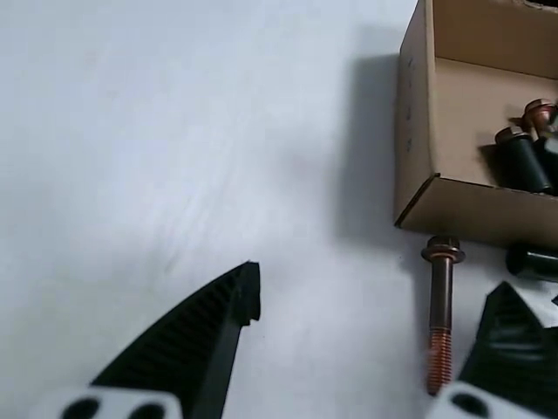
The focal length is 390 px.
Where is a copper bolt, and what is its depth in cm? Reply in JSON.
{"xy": [539, 111], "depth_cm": 24.8}
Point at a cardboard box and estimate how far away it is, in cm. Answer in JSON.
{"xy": [477, 58], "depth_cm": 28.4}
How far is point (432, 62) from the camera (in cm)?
21.1
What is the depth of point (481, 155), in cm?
24.5
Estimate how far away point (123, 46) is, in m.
0.274
